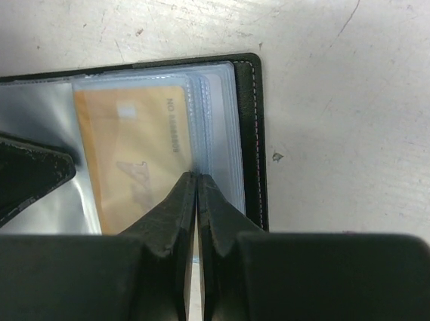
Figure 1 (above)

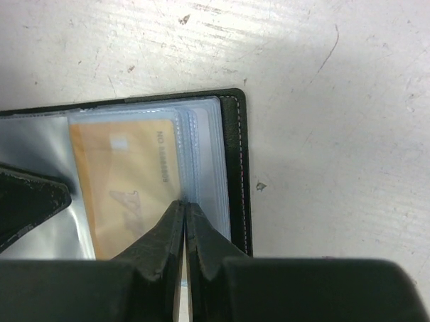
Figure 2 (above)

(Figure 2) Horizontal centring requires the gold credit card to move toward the right.
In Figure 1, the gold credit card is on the left.
